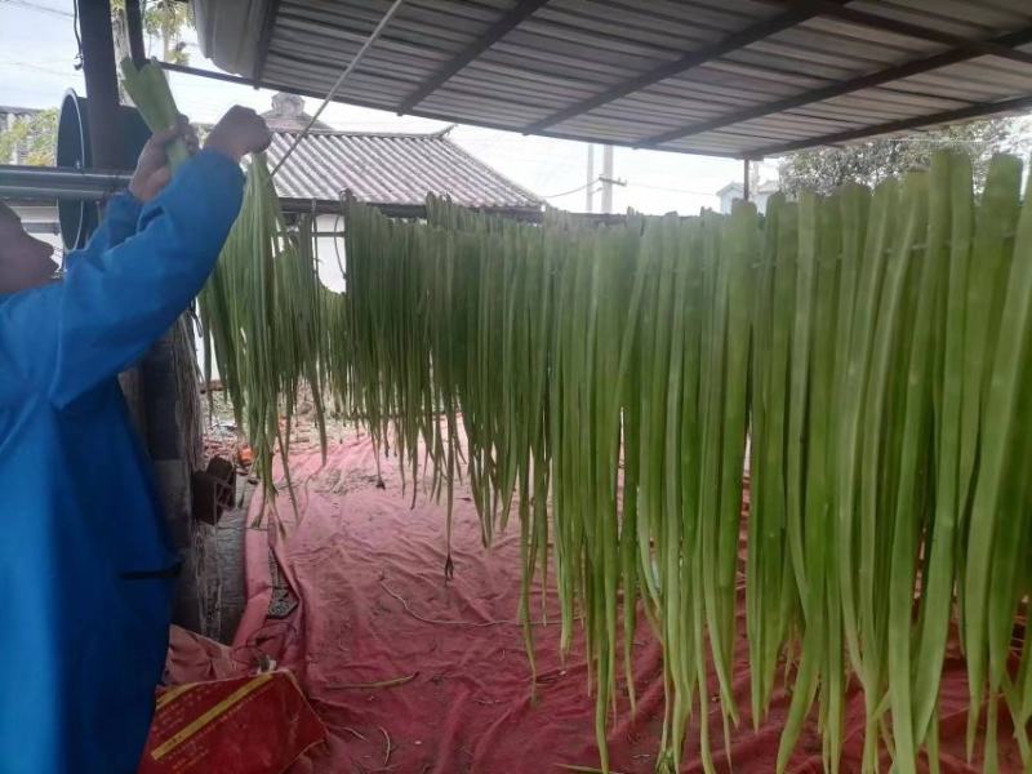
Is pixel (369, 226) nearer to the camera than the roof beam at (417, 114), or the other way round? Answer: pixel (369, 226)
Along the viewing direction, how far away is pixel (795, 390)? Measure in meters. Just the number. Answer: 1.483
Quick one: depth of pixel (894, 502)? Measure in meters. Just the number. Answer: 1.434
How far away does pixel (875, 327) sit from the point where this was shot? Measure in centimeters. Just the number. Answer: 141.4
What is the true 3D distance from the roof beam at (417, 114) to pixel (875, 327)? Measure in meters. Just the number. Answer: 3.087
